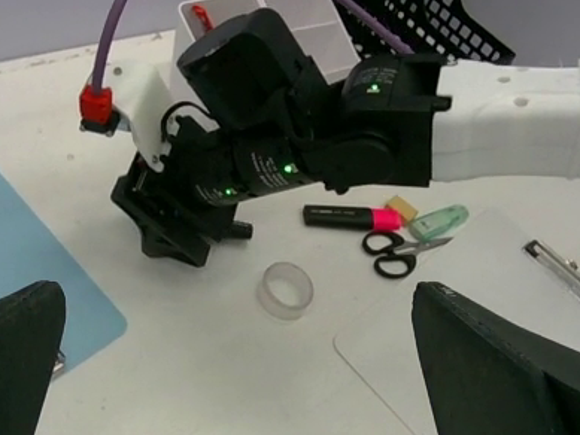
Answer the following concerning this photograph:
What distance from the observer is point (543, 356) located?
0.094m

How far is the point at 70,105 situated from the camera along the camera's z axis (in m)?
0.620

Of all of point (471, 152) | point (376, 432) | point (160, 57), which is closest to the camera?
point (471, 152)

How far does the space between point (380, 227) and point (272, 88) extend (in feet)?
1.009

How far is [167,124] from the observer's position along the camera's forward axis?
0.420 meters

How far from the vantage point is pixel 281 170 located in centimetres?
39.3

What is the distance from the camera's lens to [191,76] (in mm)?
356

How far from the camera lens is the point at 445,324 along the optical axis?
125 millimetres

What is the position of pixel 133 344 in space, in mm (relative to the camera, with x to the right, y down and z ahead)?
(-130, 105, 474)

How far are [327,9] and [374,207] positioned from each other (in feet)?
0.758

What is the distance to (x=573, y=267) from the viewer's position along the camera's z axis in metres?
0.684

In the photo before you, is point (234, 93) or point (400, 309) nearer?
point (234, 93)

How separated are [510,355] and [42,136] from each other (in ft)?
1.886

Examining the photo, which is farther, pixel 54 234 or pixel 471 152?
pixel 54 234

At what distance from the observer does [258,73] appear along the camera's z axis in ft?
1.138

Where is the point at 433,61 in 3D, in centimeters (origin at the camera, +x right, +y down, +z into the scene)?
(8.5, -9.3, 35.5)

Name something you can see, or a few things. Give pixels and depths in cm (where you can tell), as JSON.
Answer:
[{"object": "pink highlighter", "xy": [352, 216], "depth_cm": 61.8}, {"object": "metal clip", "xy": [564, 273], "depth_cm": 67.0}, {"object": "clear tape ring", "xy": [285, 291]}]

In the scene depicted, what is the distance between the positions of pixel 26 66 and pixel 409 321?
496mm
